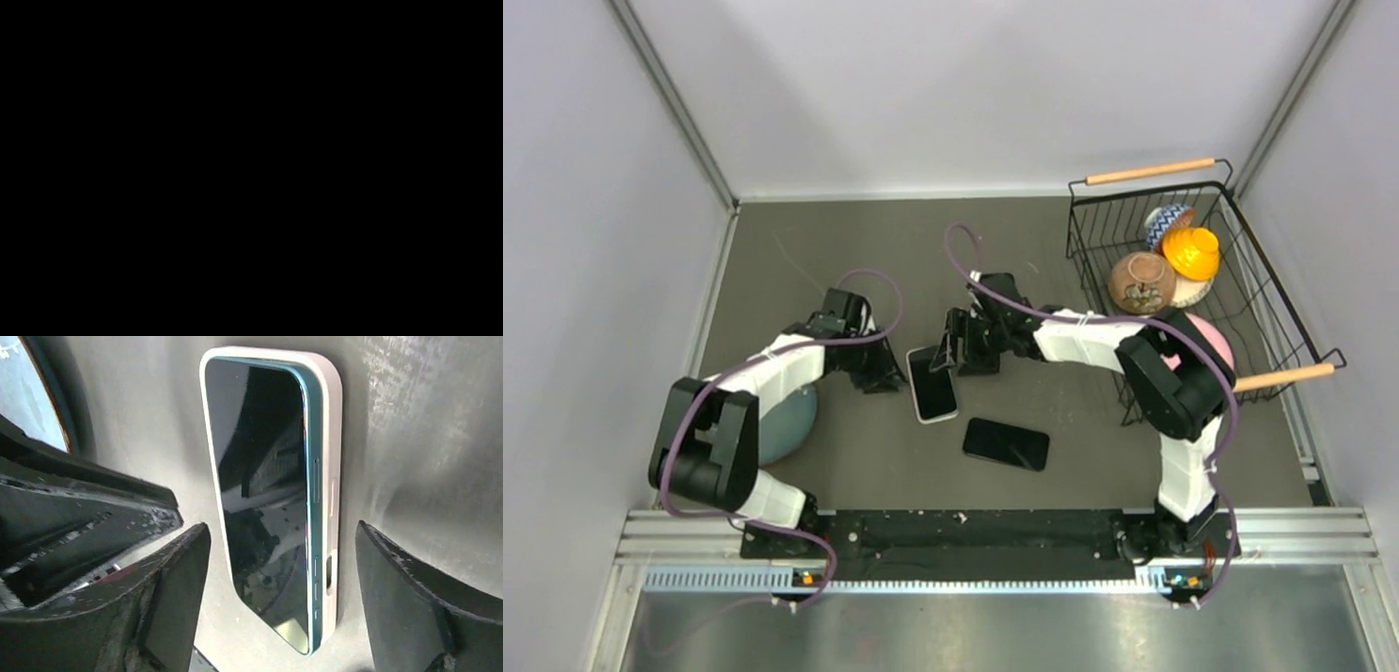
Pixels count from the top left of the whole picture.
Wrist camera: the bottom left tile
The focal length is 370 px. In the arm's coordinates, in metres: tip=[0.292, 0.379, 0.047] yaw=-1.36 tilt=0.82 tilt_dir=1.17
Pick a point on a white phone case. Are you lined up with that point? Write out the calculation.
White phone case: at (330, 440)
Going straight down, the gripper lands at: (302, 519)
Offset right in the picture ≈ 0.006 m
Offset up in the picture ≈ 0.034 m
Picture right, in the arm's axes = (cos(yaw), sin(yaw)) = (cos(-1.36), sin(-1.36)) = (0.209, -0.978)
Picture up, in the arm's axes = (-sin(yaw), cos(yaw)) = (0.978, 0.209)
Move = offset right × picture right + offset up × picture up = 0.006 × (0.209, -0.978) + 0.034 × (0.978, 0.209) = (0.035, 0.001) m
New position = tip + move = (0.292, 0.379) + (0.035, 0.001) = (0.327, 0.380) m
Length of the move = √(0.035² + 0.001²) = 0.035 m
Lined up (within 0.02 m)? 0.035 ≥ 0.02, so no
